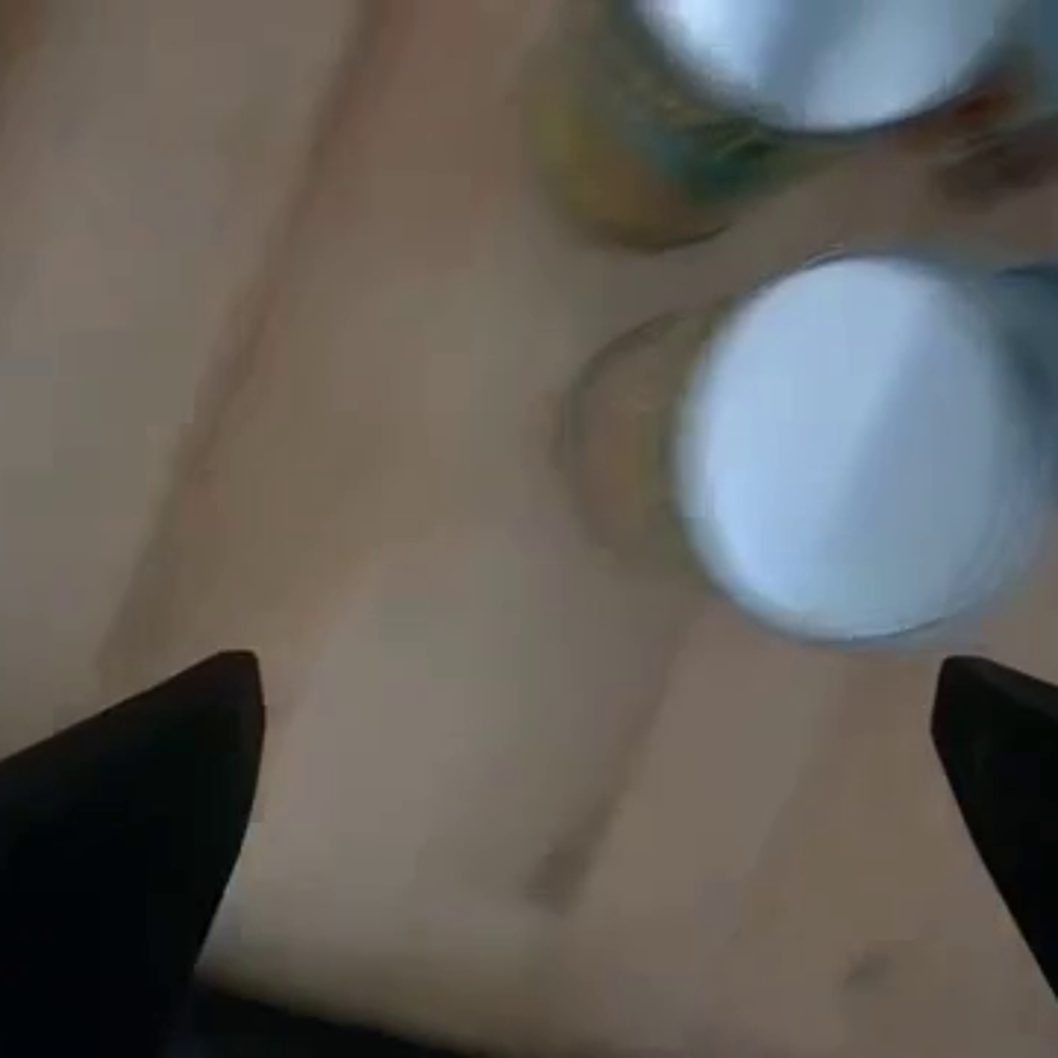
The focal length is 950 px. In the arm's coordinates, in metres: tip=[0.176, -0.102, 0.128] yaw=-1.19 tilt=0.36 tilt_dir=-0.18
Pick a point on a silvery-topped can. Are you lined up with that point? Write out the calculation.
Silvery-topped can: pixel (695, 98)
Going straight down, the gripper lands at: (461, 586)
Error right in the picture: about 0.027 m
Error up in the picture: about 0.088 m
Picture right, in the arm's axes = (cos(yaw), sin(yaw)) = (cos(-1.19), sin(-1.19)) = (0.372, -0.928)
Picture up, in the arm's axes = (-sin(yaw), cos(yaw)) = (0.928, 0.372)
Move = error right * picture right + error up * picture up = 0.027 * (0.372, -0.928) + 0.088 * (0.928, 0.372) = (0.092, 0.008) m
New position = tip + move = (0.176, -0.102) + (0.092, 0.008) = (0.268, -0.094) m
Distance to move = sqrt(0.092^2 + 0.008^2) = 0.092 m
Lined up (within 0.02 m)? 0.092 >= 0.02, so no
